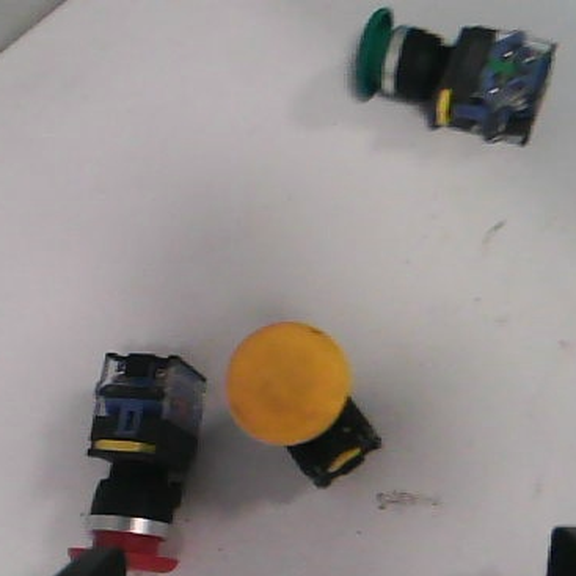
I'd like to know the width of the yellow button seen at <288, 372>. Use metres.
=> Best guess: 0.04 metres.
